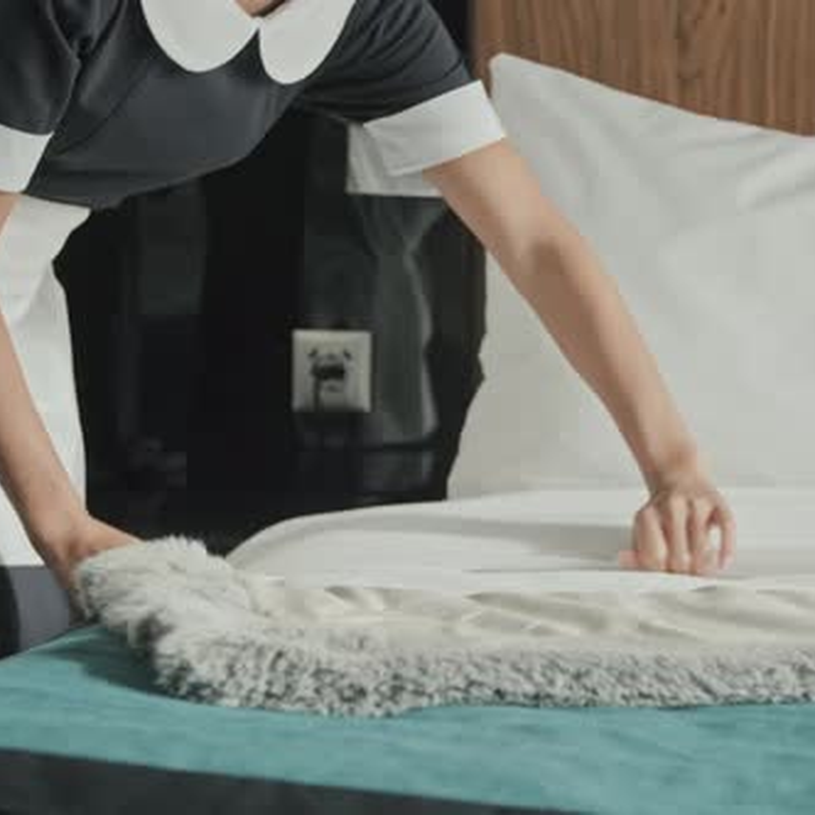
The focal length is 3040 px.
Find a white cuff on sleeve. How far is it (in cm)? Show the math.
Position in the image: (438, 131)
Endpoints: (379, 148), (494, 111)
Apparent size = sqrt((494 - 379)^2 + (148 - 111)^2) = 121 px
Real size ≈ 10.2 cm
Distance = focal length * real size / apparent size = 3040 * 10.2 / 121 = 256.3 cm
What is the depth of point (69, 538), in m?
2.189
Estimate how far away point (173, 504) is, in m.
3.166
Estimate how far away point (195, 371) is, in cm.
316.8
